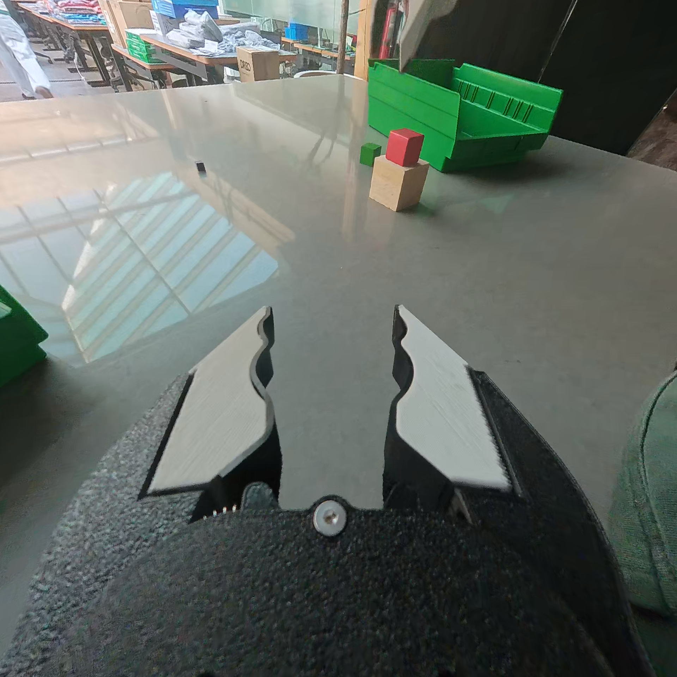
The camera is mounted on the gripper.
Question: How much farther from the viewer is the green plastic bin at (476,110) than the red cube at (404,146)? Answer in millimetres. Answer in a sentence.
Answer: The depth of the green plastic bin at (476,110) exceeds that of the red cube at (404,146) by 241 millimeters.

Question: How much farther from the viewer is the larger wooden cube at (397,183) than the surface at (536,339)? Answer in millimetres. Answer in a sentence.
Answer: The depth of the larger wooden cube at (397,183) exceeds that of the surface at (536,339) by 108 millimeters.

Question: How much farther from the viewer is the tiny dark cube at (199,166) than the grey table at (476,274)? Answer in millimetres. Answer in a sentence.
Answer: The depth of the tiny dark cube at (199,166) exceeds that of the grey table at (476,274) by 116 millimeters.

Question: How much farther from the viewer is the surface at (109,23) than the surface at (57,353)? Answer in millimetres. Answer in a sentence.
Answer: The depth of the surface at (109,23) exceeds that of the surface at (57,353) by 2724 millimeters.

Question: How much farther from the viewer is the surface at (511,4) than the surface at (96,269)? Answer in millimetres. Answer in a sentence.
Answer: The depth of the surface at (511,4) exceeds that of the surface at (96,269) by 930 millimeters.

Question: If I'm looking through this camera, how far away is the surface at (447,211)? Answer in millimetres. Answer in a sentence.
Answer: Relative to the camera, the surface at (447,211) sits at a depth of 387 millimeters.

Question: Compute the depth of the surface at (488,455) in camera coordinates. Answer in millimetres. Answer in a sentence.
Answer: The distance between the camera and the surface at (488,455) comes out to 68 millimeters.

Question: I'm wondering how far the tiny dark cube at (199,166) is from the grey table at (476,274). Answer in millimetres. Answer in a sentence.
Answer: Going straight from the grey table at (476,274) to the tiny dark cube at (199,166) covers 413 millimeters.

